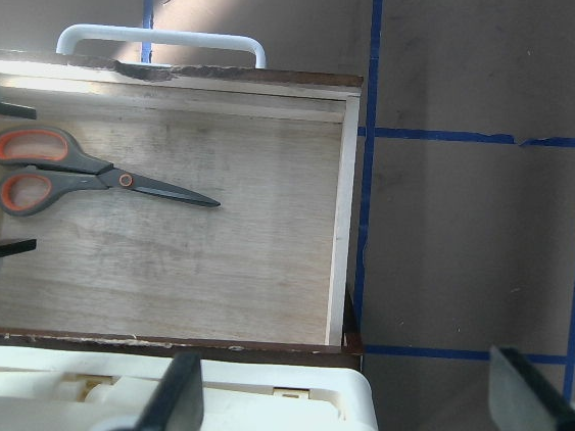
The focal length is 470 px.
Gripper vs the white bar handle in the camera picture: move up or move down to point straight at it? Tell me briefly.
That's a move up.
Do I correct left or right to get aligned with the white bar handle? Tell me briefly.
I'm going with left.
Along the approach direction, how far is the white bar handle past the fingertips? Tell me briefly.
It's 22.4 centimeters.
